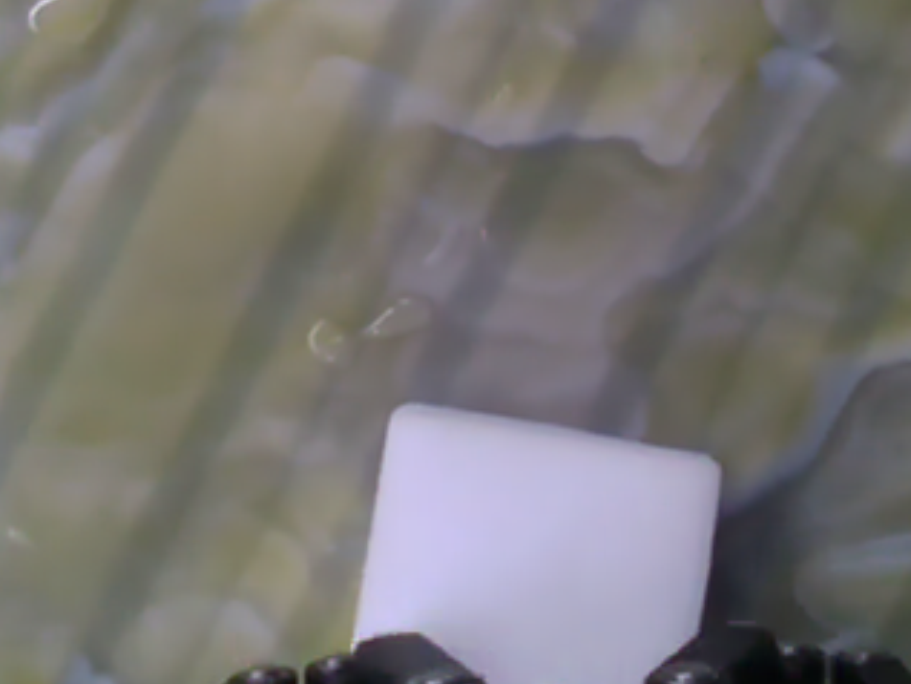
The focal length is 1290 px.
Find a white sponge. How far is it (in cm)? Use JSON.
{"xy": [544, 524], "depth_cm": 26.2}
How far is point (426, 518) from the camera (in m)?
0.26
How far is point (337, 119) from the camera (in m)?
0.29
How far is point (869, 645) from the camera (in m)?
0.29
